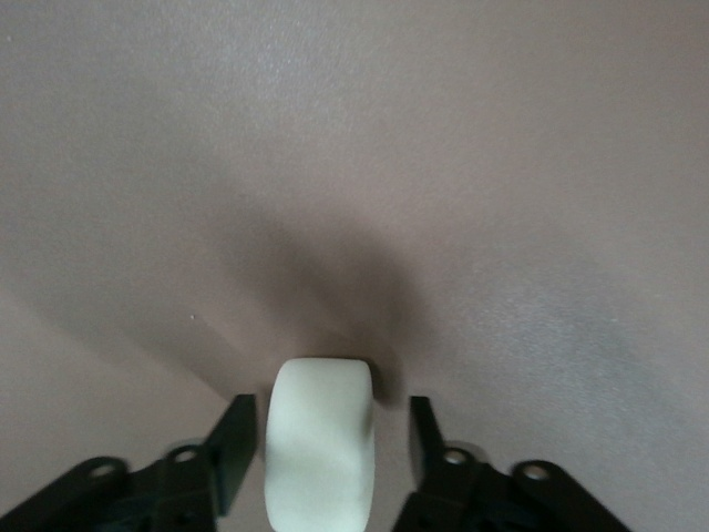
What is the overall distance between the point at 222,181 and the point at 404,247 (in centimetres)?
6.8

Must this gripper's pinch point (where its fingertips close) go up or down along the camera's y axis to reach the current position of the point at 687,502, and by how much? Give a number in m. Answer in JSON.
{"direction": "down", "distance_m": 0.033}

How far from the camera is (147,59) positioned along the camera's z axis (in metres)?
0.141

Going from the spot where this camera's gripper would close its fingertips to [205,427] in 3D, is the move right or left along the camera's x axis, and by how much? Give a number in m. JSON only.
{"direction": "left", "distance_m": 0.051}

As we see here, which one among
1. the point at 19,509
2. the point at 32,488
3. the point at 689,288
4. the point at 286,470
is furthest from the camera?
the point at 32,488

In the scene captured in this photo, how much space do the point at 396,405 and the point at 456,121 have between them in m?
0.107

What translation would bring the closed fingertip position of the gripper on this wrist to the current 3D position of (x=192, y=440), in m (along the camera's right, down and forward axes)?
(-0.057, 0.007, 0.009)

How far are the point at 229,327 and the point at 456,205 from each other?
0.311 ft

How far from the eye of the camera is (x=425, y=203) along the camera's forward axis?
0.493ft

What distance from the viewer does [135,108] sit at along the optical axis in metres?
0.145

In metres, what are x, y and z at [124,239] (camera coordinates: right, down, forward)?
(-0.085, -0.011, 0.155)

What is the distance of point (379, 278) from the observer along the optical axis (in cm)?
15.7

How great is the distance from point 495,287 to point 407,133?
0.208ft

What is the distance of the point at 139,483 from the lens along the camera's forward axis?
0.363 feet

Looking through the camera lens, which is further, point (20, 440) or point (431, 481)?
point (20, 440)

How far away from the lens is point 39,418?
173mm

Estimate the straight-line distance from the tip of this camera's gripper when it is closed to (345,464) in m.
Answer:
0.040

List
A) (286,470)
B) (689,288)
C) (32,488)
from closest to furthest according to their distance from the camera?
(286,470) < (689,288) < (32,488)

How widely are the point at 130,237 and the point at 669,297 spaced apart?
0.198 m

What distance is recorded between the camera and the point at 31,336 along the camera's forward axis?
0.540 feet

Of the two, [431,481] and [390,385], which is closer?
[431,481]

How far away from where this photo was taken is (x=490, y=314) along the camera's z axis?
0.159 metres

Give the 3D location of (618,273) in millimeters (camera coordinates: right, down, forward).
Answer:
(95, 1, 155)

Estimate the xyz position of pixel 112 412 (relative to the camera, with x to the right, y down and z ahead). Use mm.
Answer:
(-99, 57, 172)

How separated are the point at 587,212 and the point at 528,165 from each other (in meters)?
0.027

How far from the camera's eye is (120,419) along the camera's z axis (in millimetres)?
172

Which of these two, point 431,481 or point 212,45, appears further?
point 212,45
